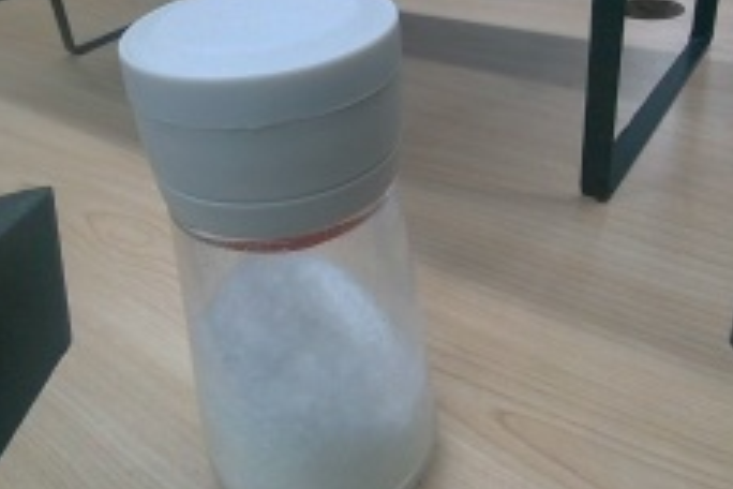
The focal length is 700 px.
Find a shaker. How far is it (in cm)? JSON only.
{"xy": [290, 262], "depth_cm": 14.8}
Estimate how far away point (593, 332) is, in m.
0.249
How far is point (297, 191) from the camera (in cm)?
13.5
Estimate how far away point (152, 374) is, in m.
0.252
